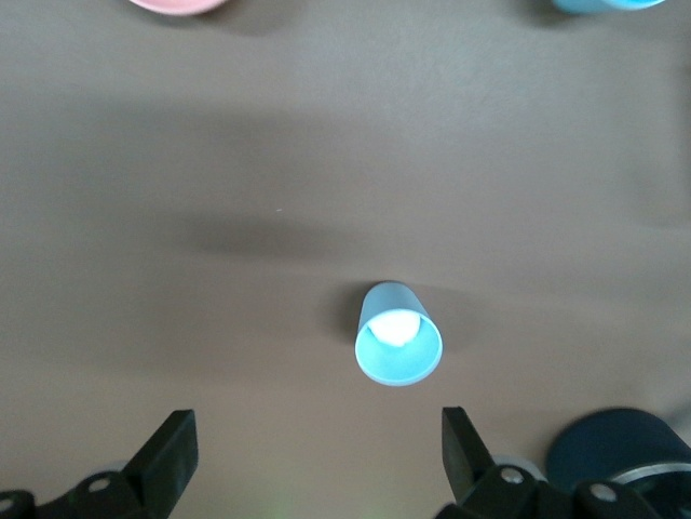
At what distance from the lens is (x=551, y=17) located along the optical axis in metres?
0.340

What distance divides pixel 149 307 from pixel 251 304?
0.360ft

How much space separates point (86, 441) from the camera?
0.517 meters

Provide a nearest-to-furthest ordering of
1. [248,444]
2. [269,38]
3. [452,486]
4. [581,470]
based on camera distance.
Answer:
[452,486] < [269,38] < [581,470] < [248,444]

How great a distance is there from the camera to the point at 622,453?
0.438 metres

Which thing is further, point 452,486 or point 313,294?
point 313,294

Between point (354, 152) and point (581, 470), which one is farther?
point (581, 470)

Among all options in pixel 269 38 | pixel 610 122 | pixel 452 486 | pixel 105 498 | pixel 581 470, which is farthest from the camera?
pixel 581 470

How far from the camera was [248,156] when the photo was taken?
384mm

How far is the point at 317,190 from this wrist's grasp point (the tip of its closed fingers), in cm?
26.4

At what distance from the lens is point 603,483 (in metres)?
0.097

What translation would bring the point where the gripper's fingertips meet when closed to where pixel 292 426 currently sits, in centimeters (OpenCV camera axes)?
(-5.7, 14.0, 34.1)

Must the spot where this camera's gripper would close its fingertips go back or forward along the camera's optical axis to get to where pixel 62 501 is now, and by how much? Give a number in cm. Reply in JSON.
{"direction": "back", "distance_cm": 6.2}

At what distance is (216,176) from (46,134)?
6.15 inches

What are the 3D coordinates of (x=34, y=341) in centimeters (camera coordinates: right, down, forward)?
(-35.0, 8.9, 46.1)

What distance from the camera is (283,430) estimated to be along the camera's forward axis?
507 mm

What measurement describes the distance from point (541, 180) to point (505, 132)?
58 mm

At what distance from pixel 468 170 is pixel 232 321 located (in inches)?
11.25

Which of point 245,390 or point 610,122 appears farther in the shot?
point 245,390

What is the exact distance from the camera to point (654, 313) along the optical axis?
17.40 inches

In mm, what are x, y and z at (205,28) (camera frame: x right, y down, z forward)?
(-119, -193, 345)

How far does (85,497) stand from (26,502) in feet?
0.049

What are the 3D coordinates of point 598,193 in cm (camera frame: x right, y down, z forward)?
(23.8, -6.5, 39.4)

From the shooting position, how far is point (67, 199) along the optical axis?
1.312ft

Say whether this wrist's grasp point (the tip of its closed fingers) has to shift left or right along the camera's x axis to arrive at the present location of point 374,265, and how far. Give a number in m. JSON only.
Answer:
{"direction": "right", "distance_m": 0.037}

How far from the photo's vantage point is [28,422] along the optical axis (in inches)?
19.89

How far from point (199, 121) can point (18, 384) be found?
15.14 inches
